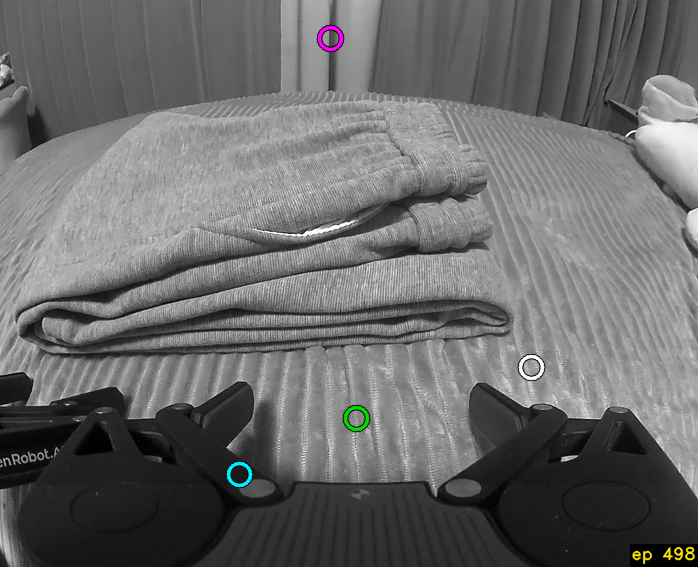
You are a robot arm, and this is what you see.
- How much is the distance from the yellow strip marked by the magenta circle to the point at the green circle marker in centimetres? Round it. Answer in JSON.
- {"estimate_cm": 131}
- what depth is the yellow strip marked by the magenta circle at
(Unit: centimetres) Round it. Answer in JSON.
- {"estimate_cm": 105}
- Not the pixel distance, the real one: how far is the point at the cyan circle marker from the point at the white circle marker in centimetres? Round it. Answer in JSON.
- {"estimate_cm": 18}
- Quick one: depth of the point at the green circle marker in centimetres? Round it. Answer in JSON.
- {"estimate_cm": 17}
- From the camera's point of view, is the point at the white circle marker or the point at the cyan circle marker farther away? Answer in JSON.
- {"estimate": "point at the white circle marker"}
